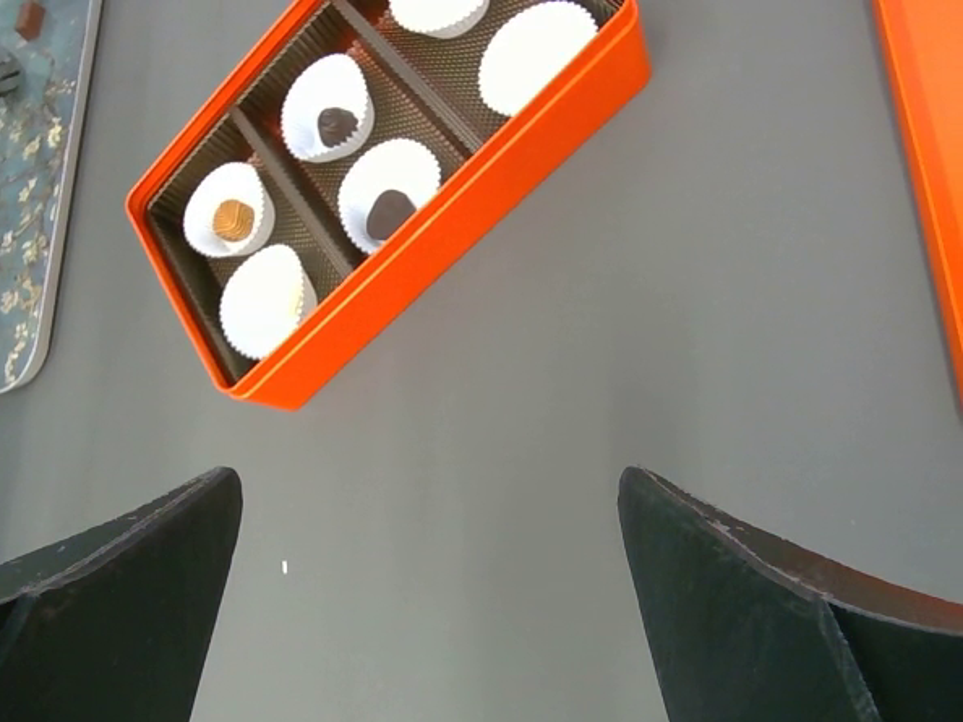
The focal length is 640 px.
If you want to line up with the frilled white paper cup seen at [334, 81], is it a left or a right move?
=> Left, no doubt.
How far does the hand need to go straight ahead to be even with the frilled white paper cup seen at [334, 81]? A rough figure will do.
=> 0.37 metres along the approach axis.
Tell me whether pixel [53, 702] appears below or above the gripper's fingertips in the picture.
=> Pixel [53, 702] appears below the gripper's fingertips in the picture.
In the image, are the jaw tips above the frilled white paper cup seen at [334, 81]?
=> No.
